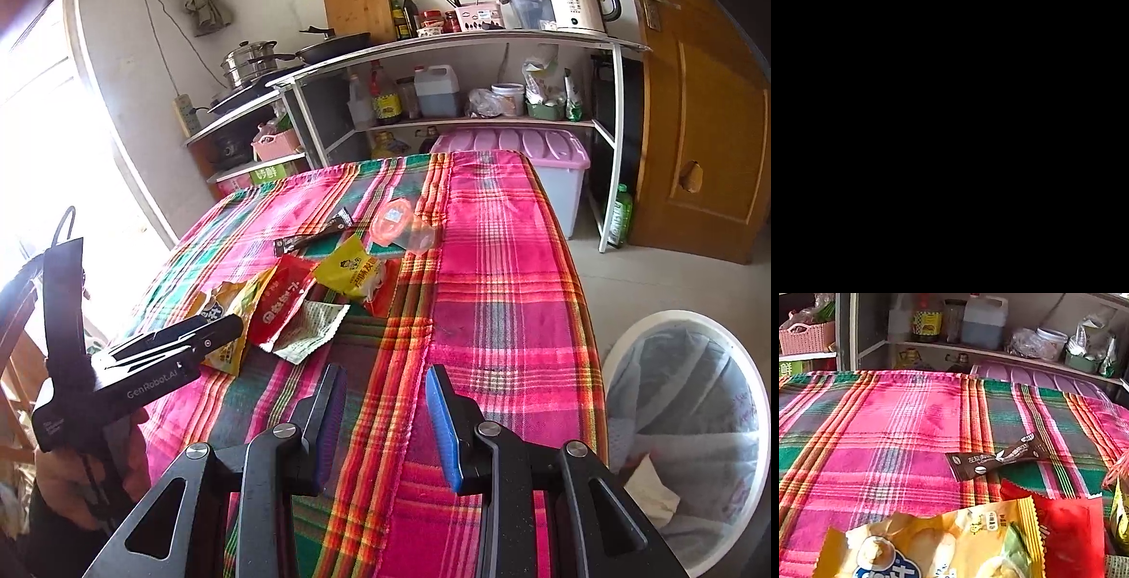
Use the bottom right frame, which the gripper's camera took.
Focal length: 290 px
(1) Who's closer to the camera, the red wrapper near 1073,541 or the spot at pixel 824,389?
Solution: the red wrapper near 1073,541
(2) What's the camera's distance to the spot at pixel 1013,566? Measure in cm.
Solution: 12.4cm
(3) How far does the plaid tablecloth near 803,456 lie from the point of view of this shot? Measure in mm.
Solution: 231mm
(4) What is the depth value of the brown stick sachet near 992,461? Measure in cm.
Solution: 22.6cm
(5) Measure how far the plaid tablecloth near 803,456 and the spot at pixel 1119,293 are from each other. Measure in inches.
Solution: 42.9in
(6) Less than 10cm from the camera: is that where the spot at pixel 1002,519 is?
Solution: no
